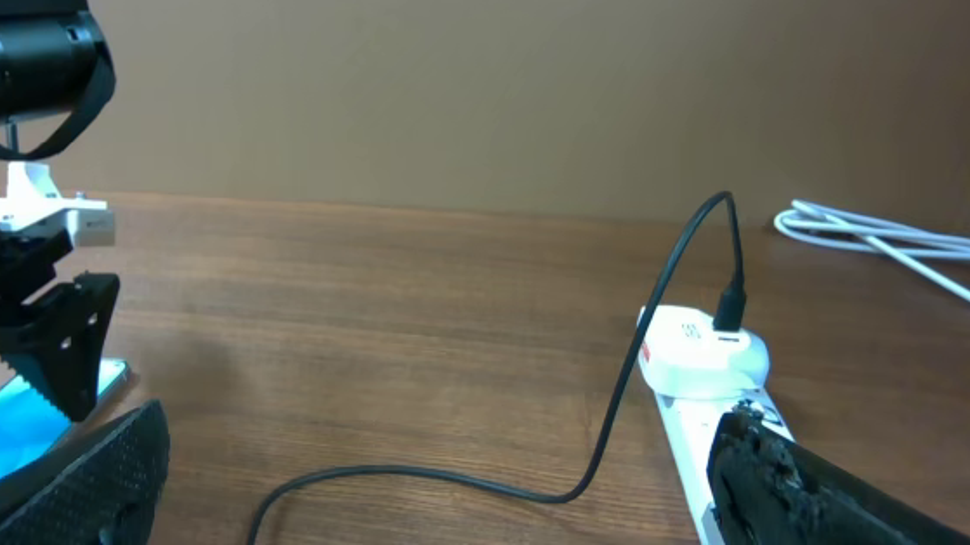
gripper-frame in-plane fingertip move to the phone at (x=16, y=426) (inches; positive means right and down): (-10, 7)
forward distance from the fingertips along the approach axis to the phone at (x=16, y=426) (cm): 18
